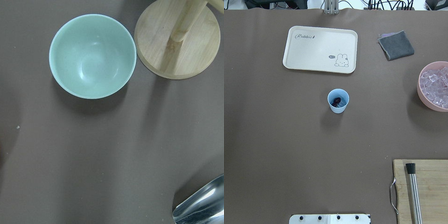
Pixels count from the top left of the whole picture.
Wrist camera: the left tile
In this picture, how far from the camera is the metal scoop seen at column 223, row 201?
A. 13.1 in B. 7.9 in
A
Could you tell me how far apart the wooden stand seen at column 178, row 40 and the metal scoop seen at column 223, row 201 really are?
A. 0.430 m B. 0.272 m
B
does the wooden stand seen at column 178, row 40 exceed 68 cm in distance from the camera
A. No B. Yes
A
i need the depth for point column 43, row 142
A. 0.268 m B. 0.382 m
B
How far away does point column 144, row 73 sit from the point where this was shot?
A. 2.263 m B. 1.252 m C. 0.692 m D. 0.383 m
D
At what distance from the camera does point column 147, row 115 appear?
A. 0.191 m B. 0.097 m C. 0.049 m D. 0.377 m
D
